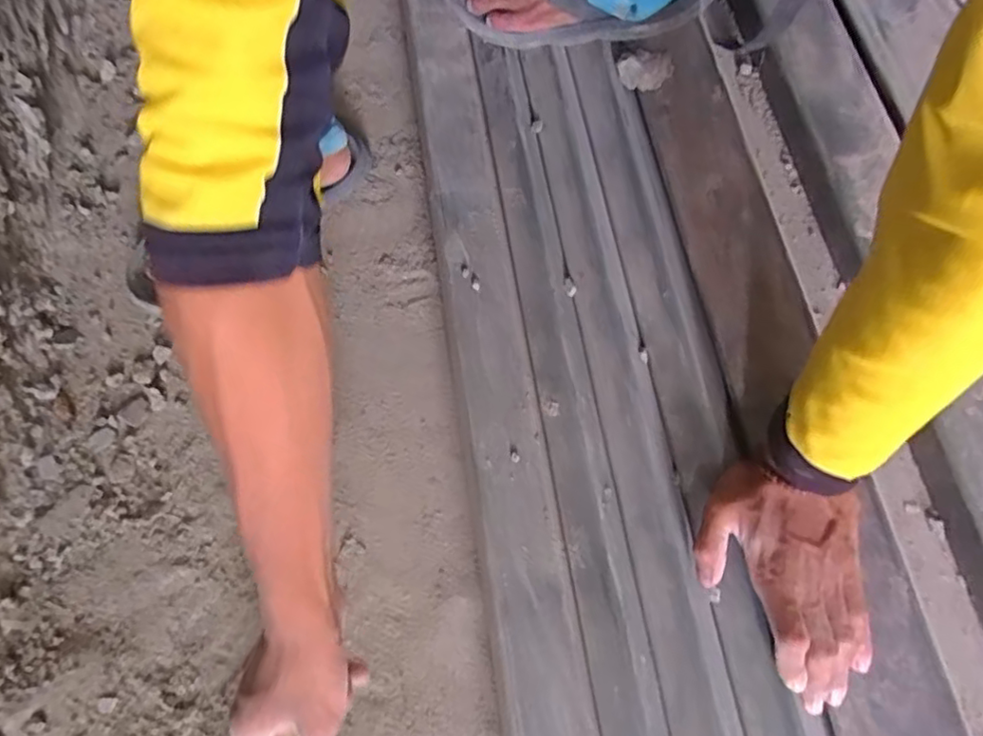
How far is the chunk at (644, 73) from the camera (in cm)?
61.5
